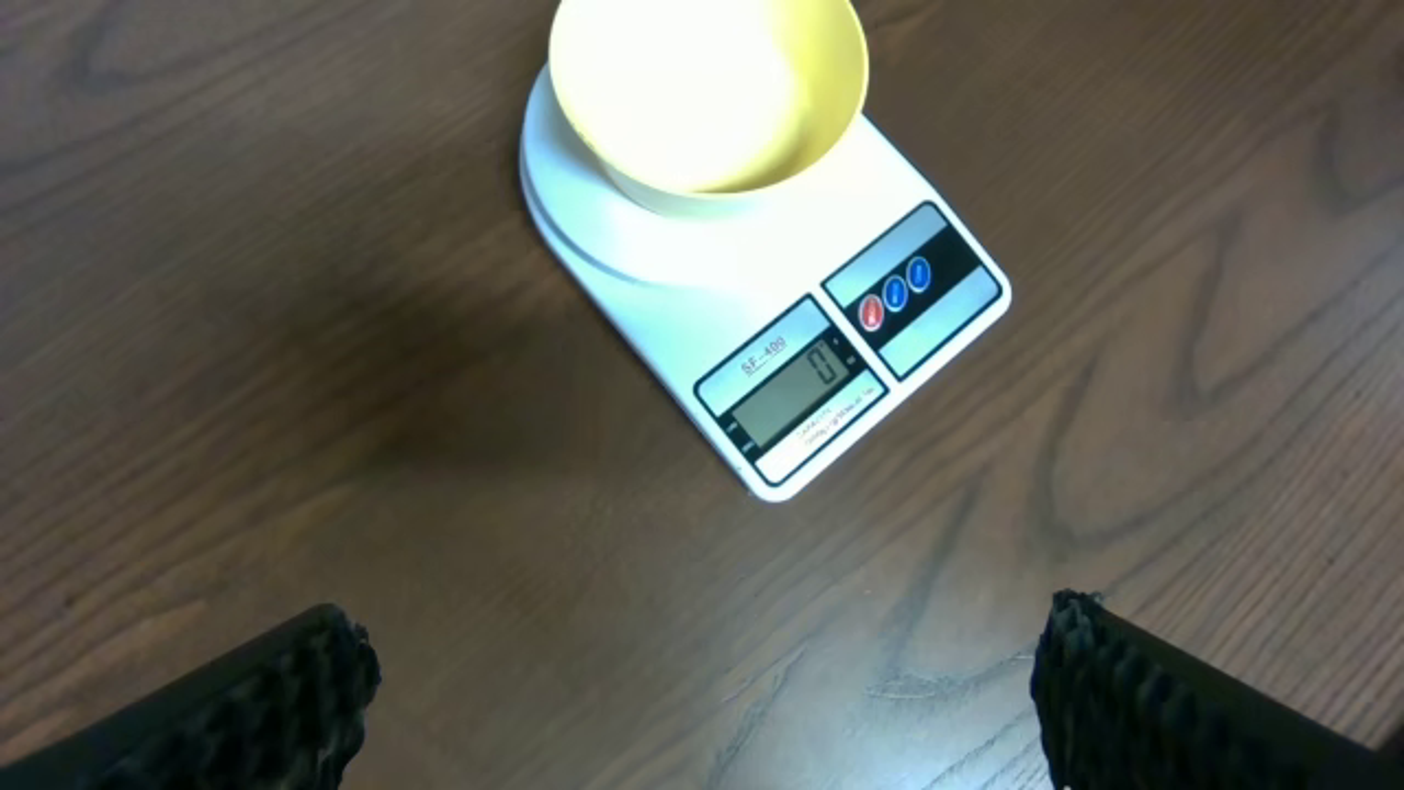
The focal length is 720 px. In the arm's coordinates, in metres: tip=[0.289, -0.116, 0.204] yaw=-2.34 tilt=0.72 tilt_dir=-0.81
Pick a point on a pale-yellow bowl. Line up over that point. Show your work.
Pale-yellow bowl: at (709, 86)
Spot straight below the gripper: (684, 607)
Error right in the picture ~ 0.007 m
Error up in the picture ~ 0.217 m
Picture right, in the arm's axes = (cos(yaw), sin(yaw)) = (cos(-2.34), sin(-2.34)) = (-0.696, -0.718)
Picture up, in the arm's axes = (-sin(yaw), cos(yaw)) = (0.718, -0.696)
Move = error right * picture right + error up * picture up = 0.007 * (-0.696, -0.718) + 0.217 * (0.718, -0.696) = (0.151, -0.156) m
Target = tip + move = (0.289, -0.116) + (0.151, -0.156) = (0.440, -0.272) m
Distance to move = sqrt(0.151**2 + (-0.156)**2) = 0.217 m
Lined up already (within 0.02 m)? 0.217 >= 0.02, so no
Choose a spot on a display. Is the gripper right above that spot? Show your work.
Display: at (812, 376)
Spot straight below the gripper: (684, 607)
Error right in the picture ~ 0.052 m
Error up in the picture ~ 0.095 m
Picture right, in the arm's axes = (cos(yaw), sin(yaw)) = (cos(-2.34), sin(-2.34)) = (-0.696, -0.718)
Picture up, in the arm's axes = (-sin(yaw), cos(yaw)) = (0.718, -0.696)
Move = error right * picture right + error up * picture up = 0.052 * (-0.696, -0.718) + 0.095 * (0.718, -0.696) = (0.032, -0.103) m
Target = tip + move = (0.289, -0.116) + (0.032, -0.103) = (0.321, -0.219) m
Distance to move = sqrt(0.032**2 + (-0.103)**2) = 0.108 m
Lined up (within 0.02 m)? 0.108 >= 0.02, so no
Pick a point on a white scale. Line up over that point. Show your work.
White scale: at (793, 306)
Spot straight below the gripper: (684, 607)
Error right in the picture ~ 0.044 m
Error up in the picture ~ 0.125 m
Picture right, in the arm's axes = (cos(yaw), sin(yaw)) = (cos(-2.34), sin(-2.34)) = (-0.696, -0.718)
Picture up, in the arm's axes = (-sin(yaw), cos(yaw)) = (0.718, -0.696)
Move = error right * picture right + error up * picture up = 0.044 * (-0.696, -0.718) + 0.125 * (0.718, -0.696) = (0.059, -0.119) m
Target = tip + move = (0.289, -0.116) + (0.059, -0.119) = (0.348, -0.235) m
Distance to move = sqrt(0.059**2 + (-0.119)**2) = 0.133 m
Lined up already (within 0.02 m)? 0.133 >= 0.02, so no
